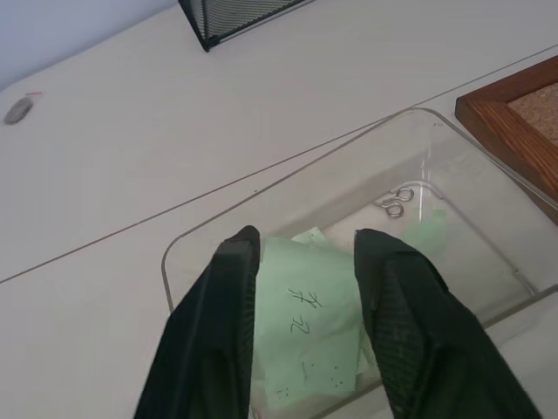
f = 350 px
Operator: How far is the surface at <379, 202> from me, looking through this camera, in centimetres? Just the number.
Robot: 20.2
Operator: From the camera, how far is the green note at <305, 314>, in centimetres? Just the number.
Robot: 16.2
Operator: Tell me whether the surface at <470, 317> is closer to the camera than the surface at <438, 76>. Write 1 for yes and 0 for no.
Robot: 1
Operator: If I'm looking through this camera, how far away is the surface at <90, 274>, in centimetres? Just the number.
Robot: 25.4
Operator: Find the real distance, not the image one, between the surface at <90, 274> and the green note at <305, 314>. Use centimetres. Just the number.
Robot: 17.9
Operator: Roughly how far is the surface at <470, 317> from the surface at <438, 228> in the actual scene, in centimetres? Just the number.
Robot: 12.7
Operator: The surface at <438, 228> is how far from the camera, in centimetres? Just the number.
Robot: 18.3
